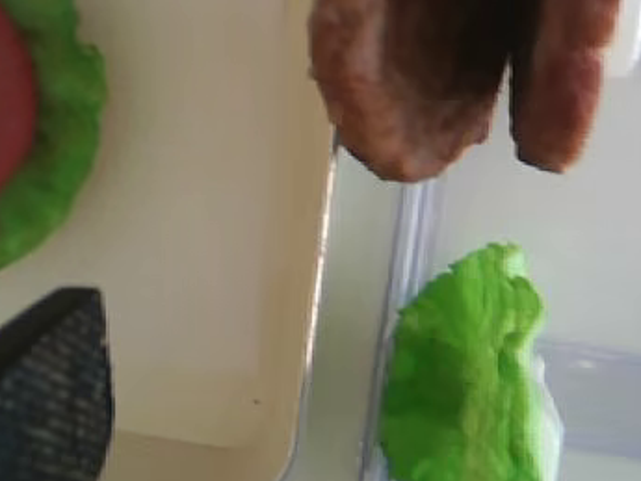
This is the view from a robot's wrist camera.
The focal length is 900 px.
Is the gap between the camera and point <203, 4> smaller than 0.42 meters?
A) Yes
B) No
A)
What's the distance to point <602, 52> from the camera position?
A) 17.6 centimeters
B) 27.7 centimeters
A)
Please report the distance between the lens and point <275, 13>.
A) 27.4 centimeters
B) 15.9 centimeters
A)
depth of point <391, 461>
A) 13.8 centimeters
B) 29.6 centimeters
B)
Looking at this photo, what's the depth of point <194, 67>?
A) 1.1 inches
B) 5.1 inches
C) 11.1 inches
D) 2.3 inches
C)
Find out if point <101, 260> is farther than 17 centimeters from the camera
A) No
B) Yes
B)
